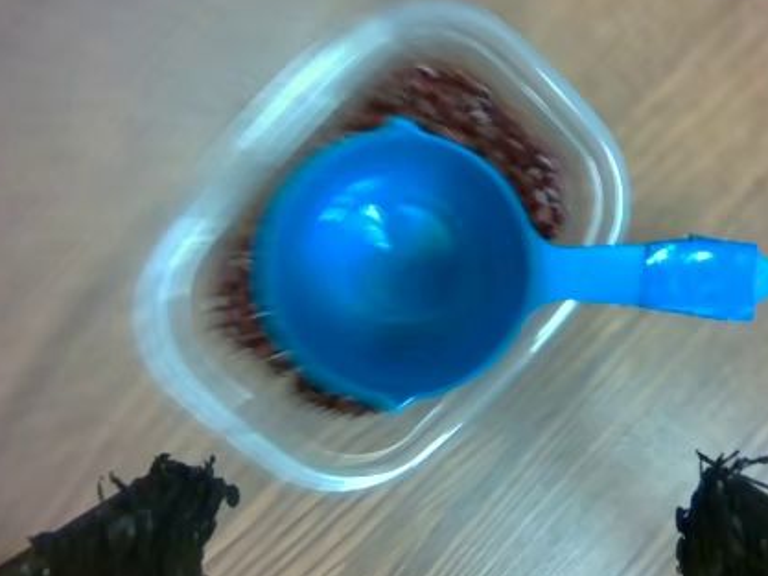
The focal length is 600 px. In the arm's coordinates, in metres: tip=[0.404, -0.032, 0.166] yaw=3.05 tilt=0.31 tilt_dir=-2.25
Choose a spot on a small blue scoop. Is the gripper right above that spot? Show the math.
Small blue scoop: at (407, 265)
Where the gripper would land: (395, 308)
Offset right in the picture ≈ 0.006 m
Offset up in the picture ≈ 0.017 m
Picture right, in the arm's axes = (cos(yaw), sin(yaw)) = (cos(3.05), sin(3.05)) = (-0.996, 0.091)
Picture up, in the arm's axes = (-sin(yaw), cos(yaw)) = (-0.091, -0.996)
Move = offset right · picture right + offset up · picture up = 0.006 · (-0.996, 0.091) + 0.017 · (-0.091, -0.996) = (-0.008, -0.016) m
New position = tip + move = (0.404, -0.032) + (-0.008, -0.016) = (0.396, -0.048) m
Length of the move = √((-0.008)² + (-0.016)²) = 0.018 m
Lined up (within 0.02 m)? 0.018 < 0.02, so yes
